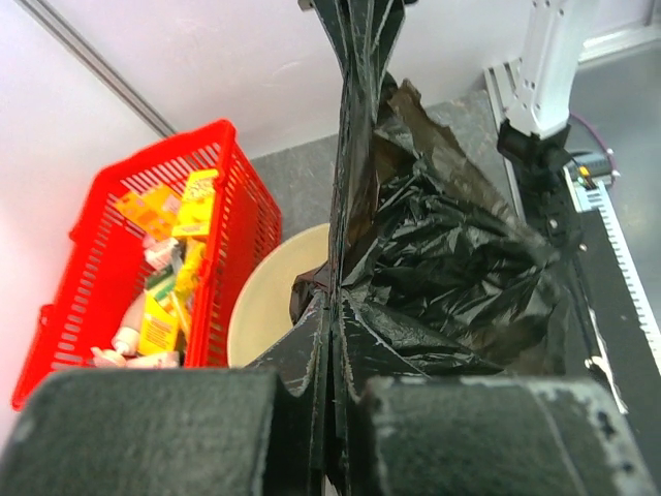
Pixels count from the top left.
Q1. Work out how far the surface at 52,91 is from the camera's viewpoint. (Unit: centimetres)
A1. 74.0cm

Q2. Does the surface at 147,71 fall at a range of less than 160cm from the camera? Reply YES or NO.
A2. YES

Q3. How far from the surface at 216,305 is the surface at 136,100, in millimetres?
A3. 601mm

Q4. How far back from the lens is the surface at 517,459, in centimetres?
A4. 3.0cm

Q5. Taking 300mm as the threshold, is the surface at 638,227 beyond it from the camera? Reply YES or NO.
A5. YES

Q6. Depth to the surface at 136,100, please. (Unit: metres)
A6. 0.891m

